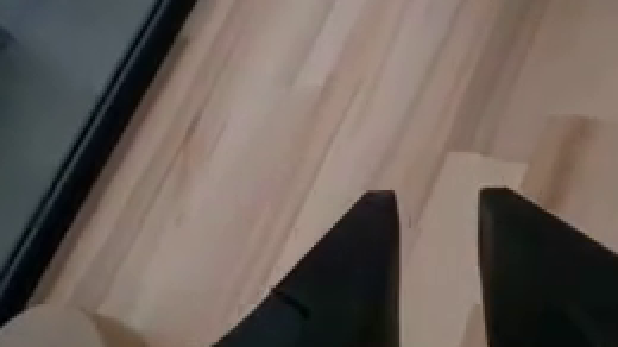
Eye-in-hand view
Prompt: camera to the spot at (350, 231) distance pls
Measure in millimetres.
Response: 90 millimetres from the camera.

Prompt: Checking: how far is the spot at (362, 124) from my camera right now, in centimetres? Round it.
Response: It's about 40 centimetres away.

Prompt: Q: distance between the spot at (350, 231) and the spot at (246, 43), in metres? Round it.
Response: Close to 0.42 metres.

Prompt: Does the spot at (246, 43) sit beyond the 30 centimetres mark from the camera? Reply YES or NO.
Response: YES

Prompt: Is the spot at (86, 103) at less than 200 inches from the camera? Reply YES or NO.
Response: YES

